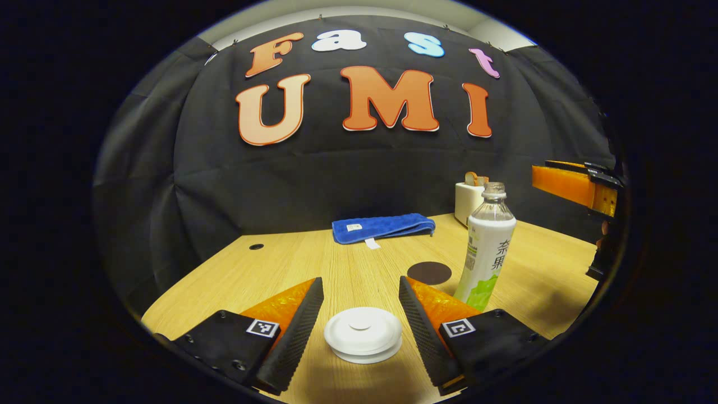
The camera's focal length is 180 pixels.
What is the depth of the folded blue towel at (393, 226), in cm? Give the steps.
True size ≈ 34.4 cm
Edge pixels: (332, 233), (433, 222)
Size in the image = √((433 - 332)² + (233 - 222)²) = 102 px
Depth = focal length × true size / size in the image = 180 × 34.4 / 102 = 60.7 cm
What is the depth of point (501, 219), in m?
0.15
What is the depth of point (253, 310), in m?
0.08
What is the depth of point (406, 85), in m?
0.49
